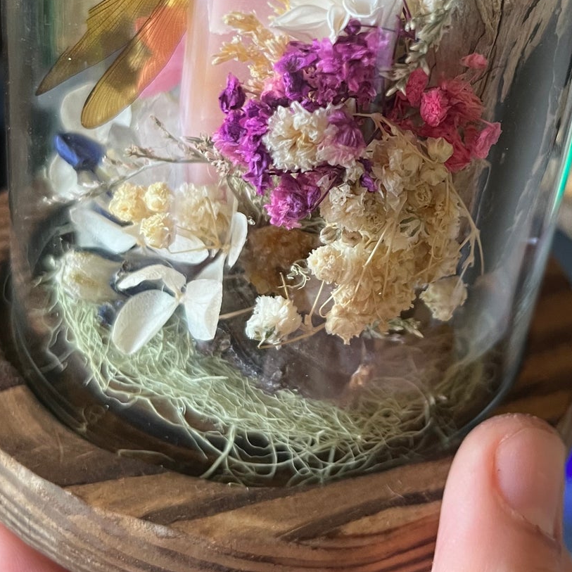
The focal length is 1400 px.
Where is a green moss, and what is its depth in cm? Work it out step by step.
Pixel: (261, 413)
Edges: (58, 352), (448, 437)
Size in the image = √((448 − 58)² + (437 − 352)²) = 399 px
Actual size ≈ 6.4 cm
Depth = focal length × actual size / size in the image = 1400 × 6.4 / 399 = 22.5 cm
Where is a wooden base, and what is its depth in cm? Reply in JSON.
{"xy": [173, 505], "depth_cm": 20.9}
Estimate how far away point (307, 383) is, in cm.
22.3
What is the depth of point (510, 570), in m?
0.21
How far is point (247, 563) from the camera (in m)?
0.21
